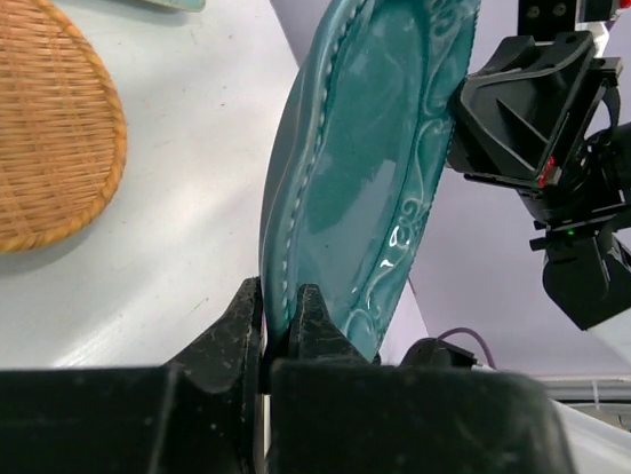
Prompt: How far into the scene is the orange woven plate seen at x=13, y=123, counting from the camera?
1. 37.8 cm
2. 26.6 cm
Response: 2

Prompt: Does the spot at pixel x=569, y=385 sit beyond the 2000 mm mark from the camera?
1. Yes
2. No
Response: 2

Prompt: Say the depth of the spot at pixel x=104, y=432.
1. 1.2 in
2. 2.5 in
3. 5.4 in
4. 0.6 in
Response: 1

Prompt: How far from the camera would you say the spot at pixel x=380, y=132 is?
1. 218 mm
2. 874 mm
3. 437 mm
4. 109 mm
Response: 1

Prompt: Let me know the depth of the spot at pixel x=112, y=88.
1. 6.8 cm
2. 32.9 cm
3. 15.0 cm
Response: 2

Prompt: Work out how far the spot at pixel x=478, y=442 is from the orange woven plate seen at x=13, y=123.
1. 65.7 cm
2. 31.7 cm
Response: 2

